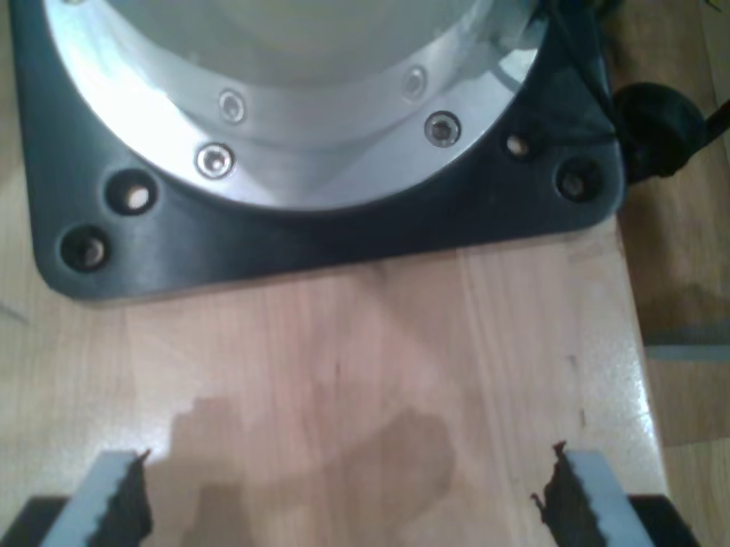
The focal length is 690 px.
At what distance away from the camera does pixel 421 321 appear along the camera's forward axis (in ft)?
0.582

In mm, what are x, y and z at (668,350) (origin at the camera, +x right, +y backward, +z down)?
(273, -634, 65)

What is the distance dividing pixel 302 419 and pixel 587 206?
9.0 cm

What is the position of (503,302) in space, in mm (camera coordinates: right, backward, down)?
(35, -179, 6)

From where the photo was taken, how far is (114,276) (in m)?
0.170

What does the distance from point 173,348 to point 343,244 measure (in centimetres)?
5.2

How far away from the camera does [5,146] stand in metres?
0.177

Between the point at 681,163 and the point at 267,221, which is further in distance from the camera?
the point at 681,163

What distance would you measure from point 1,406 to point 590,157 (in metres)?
0.159

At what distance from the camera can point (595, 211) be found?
0.177 metres

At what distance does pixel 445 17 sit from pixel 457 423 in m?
0.110

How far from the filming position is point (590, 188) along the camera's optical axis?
179mm

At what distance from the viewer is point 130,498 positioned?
0.118 metres

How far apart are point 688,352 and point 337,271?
557mm

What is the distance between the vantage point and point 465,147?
0.159 metres

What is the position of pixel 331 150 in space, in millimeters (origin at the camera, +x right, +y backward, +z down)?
(-7, -131, -24)

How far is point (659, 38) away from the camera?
0.974 m

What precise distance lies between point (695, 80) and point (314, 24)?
1031 millimetres

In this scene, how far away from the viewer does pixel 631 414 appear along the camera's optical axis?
0.177m
